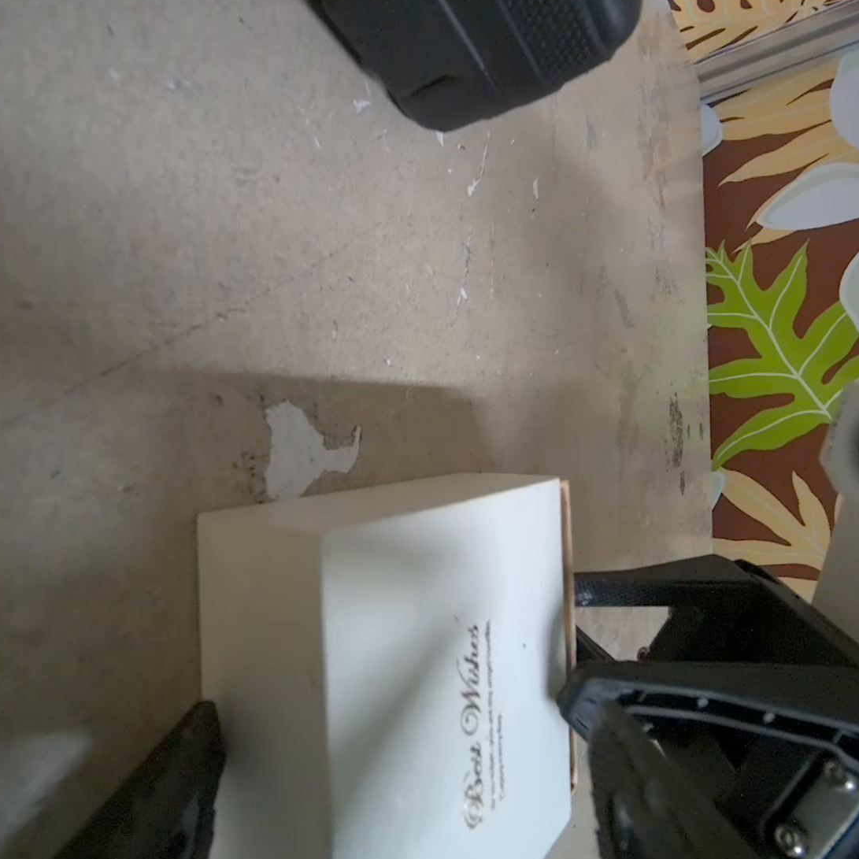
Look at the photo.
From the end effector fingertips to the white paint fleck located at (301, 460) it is 5.9 cm.
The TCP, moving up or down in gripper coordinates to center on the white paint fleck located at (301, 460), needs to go 2.8 cm up.
